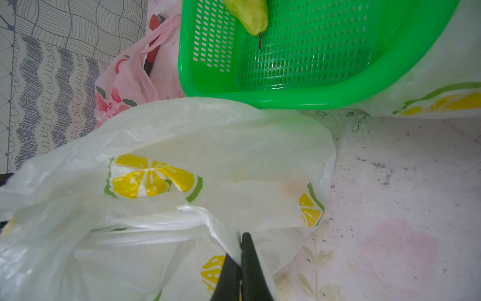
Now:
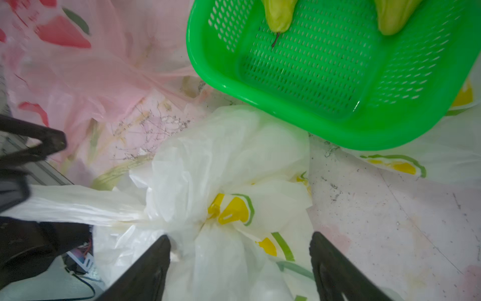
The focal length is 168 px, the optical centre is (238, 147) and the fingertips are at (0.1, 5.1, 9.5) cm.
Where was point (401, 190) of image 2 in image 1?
out of view
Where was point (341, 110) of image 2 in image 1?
[353, 70]
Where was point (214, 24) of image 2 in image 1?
[200, 58]
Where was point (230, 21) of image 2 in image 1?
[216, 49]
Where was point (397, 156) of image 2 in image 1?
[441, 91]
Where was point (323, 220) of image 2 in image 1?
[379, 215]
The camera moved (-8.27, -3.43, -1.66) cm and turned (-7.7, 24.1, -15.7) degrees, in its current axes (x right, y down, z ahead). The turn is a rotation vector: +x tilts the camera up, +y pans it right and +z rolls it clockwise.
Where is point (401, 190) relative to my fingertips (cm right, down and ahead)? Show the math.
Match in image 1: out of view, so can't triangulate
Depth by eye: about 22.9 cm
Right of the camera: about 22.3 cm
Down from the camera: about 5.5 cm
From the fingertips = (right, down, depth) - fingertips = (22.3, 5.5, 22.9) - (0.1, 5.1, 9.5) = (22.2, 0.4, 13.4) cm
Between the fingers? no
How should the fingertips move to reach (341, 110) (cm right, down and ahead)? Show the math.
Match in image 1: (353, 70)
Lens distortion: small
Without the rotation = (353, 70) rotated by (7.7, -24.1, 15.7) degrees = (289, 80)
Parallax in x = 289 - 341 = -52 px
Pixels from centre = 289 - 238 = 51 px
Depth = (focal length * move right - pixels from centre * move ahead) / parallax = (168 * (-8.27) - 51 * (-1.66)) / (-52) = (-1389.36 - (-84.66)) / (-52) = -1304.7 / (-52) = 25.1 cm
Right of the camera: about 15.4 cm
Down from the camera: about -5.1 cm
From the fingertips = (right, down, depth) - fingertips = (15.4, -5.1, 25.1) - (0.1, 5.1, 9.5) = (15.3, -10.2, 15.6) cm
Between the fingers? no
